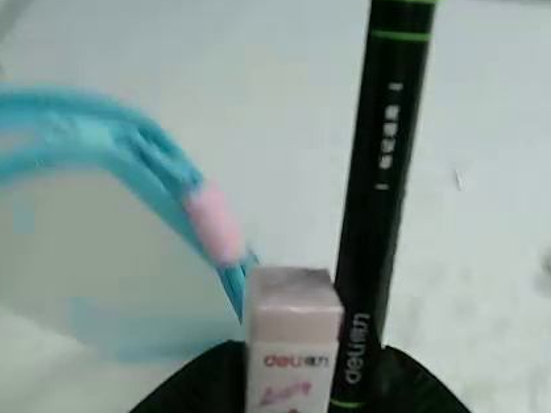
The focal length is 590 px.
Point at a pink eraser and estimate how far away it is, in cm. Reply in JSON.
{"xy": [289, 408], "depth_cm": 12.8}
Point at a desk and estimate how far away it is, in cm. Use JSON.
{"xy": [518, 91], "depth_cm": 45.5}
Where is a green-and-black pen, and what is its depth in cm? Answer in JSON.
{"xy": [381, 156], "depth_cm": 11.3}
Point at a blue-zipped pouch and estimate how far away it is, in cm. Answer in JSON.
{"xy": [45, 248], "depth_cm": 46.3}
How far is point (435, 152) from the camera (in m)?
0.439
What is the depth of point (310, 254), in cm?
40.9
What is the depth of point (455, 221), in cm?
40.1
